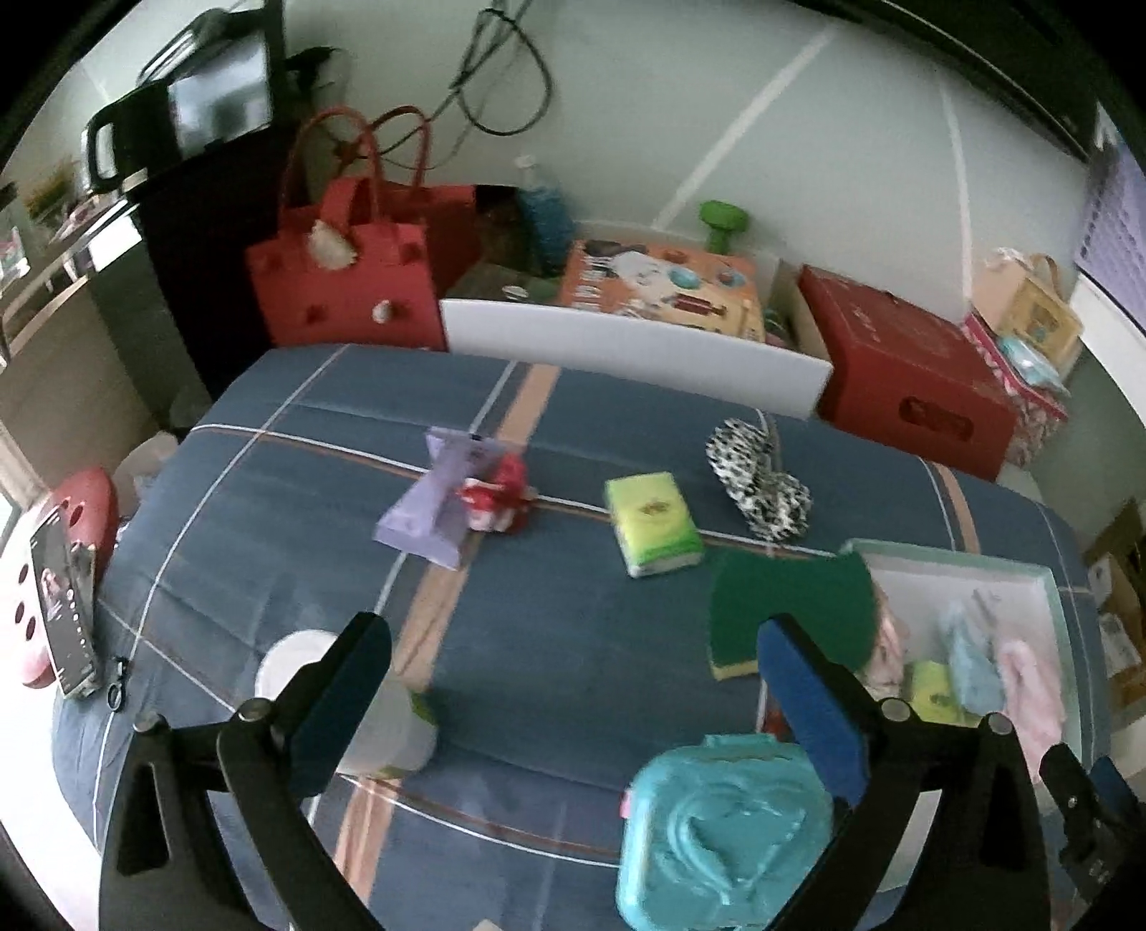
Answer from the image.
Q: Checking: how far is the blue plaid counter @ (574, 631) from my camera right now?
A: I'd estimate 248 mm.
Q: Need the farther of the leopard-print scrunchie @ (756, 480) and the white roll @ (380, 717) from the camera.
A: My answer is the leopard-print scrunchie.
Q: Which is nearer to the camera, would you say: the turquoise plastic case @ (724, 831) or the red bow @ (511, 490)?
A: The closer one is the turquoise plastic case.
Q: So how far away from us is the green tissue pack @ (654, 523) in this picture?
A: Maybe 270 mm.
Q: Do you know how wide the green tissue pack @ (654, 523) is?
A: I'd estimate 51 mm.
